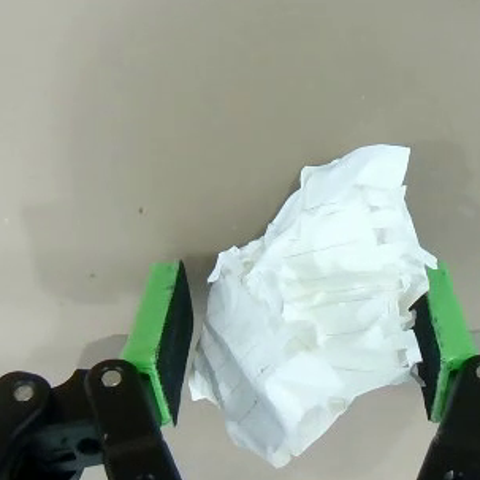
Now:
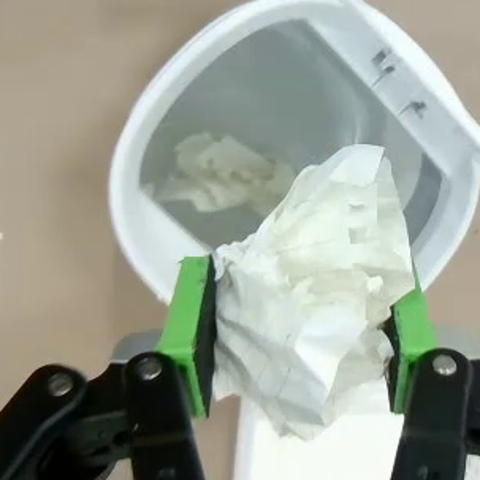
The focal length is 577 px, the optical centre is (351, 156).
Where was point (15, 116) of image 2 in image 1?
out of view
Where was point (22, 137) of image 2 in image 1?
out of view
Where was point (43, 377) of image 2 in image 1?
on the gripper
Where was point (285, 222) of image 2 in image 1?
moved
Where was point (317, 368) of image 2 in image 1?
moved
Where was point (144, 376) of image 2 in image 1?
on the gripper
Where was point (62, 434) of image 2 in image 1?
on the gripper
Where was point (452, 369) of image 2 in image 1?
on the gripper
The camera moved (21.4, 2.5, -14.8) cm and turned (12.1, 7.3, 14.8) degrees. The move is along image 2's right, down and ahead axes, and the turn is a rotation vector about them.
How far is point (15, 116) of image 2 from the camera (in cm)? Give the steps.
In image 1: out of view, so can't triangulate
Estimated depth ~ 28.9 cm
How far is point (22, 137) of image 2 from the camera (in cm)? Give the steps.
In image 1: out of view, so can't triangulate
Estimated depth ~ 29.3 cm
